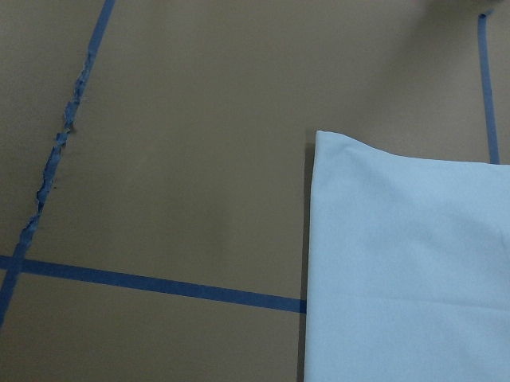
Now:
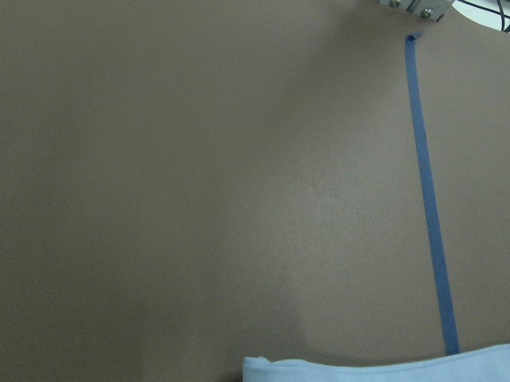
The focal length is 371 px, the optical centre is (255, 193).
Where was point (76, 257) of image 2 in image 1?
[277, 173]
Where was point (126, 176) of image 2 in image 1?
[295, 127]
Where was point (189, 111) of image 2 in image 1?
[327, 84]
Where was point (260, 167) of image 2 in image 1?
[374, 119]
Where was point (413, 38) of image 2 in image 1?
[484, 16]
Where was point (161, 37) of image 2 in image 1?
[303, 33]
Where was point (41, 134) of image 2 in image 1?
[246, 103]
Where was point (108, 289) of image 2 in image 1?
[296, 190]
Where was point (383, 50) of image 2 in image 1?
[460, 27]
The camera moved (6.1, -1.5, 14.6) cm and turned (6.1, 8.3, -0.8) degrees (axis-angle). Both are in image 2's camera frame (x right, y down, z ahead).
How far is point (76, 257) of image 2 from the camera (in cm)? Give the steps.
Match in image 1: (277, 173)
Lens distortion: small
Corrected for the turn = (277, 173) rotated by (-6.1, -8.3, 0.8) degrees = (223, 213)
Shift in x = 223 − 76 = 147 px
Pixels from centre = 223 − 255 = -32 px
Depth = (focal length × move right − pixels from centre × move ahead) ÷ shift = (371 × 6.1 − (-32) × 14.6) ÷ 147 = (2263.1 − (-467.2)) ÷ 147 = 2730.3 ÷ 147 = 18.6 cm
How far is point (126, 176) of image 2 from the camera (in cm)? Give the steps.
Match in image 1: (295, 127)
Lens distortion: small
Corrected for the turn = (295, 127) rotated by (-6.1, -8.3, 0.8) degrees = (242, 168)
Shift in x = 242 − 126 = 116 px
Pixels from centre = 242 − 255 = -13 px
Depth = (focal length × move right − pixels from centre × move ahead) ÷ shift = (371 × 6.1 − (-13) × 14.6) ÷ 116 = (2263.1 − (-189.8)) ÷ 116 = 2452.9 ÷ 116 = 21.1 cm
